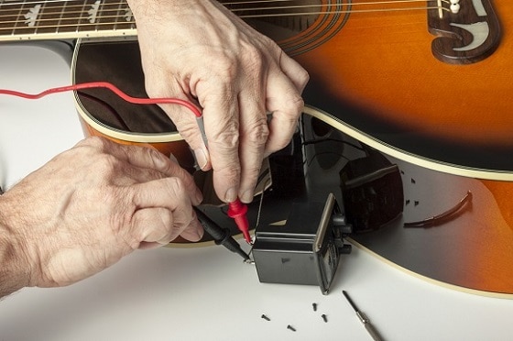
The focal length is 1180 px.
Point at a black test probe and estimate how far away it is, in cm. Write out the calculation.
Location: (220, 234)
Opposite edges: (194, 210), (247, 259)
Apparent span = √((247 - 194)² + (259 - 210)²) = 72 px
Real span ≈ 4.9 cm
Distance = focal length × real span / apparent span = 1180 × 4.9 / 72 = 80.3 cm
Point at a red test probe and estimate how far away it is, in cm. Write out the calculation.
Location: (240, 218)
Opposite edges: (234, 202), (250, 244)
Apparent span = √((250 - 234)² + (244 - 202)²) = 45 px
Real span ≈ 3.1 cm
Distance = focal length × real span / apparent span = 1180 × 3.1 / 45 = 81.3 cm
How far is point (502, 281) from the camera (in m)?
0.784
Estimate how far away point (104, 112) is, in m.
0.840
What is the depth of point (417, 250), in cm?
80.2
